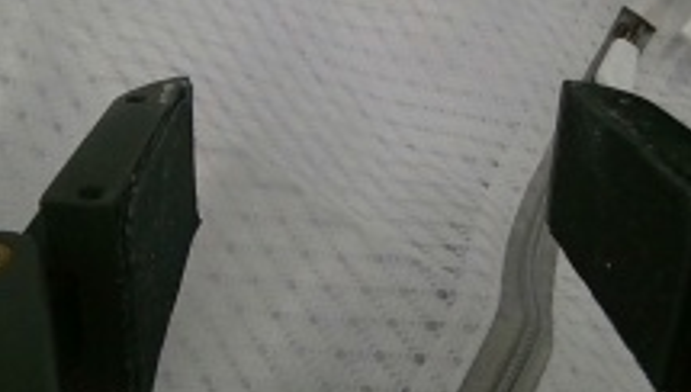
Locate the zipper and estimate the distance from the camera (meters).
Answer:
[515, 348], 0.163 meters

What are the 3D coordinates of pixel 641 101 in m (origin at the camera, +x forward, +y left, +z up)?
(0.097, -0.040, 0.013)

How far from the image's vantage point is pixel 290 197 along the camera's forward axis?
159 mm

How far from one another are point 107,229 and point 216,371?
2.74 inches

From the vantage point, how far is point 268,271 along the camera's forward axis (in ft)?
0.500

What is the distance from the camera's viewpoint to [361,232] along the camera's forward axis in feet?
0.531

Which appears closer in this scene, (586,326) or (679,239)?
(679,239)

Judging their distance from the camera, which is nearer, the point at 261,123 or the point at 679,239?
the point at 679,239

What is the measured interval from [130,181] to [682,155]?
0.206 feet

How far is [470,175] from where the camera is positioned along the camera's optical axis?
0.574 ft

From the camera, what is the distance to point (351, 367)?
5.95 inches

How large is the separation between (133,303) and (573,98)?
0.216 ft

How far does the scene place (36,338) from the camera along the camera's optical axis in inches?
2.36

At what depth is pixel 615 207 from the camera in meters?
0.090

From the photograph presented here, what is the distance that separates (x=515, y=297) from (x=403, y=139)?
0.148ft

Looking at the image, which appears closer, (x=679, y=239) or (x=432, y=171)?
(x=679, y=239)

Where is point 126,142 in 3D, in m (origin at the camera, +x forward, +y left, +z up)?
(0.085, 0.027, 0.007)

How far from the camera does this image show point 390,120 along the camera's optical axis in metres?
0.173
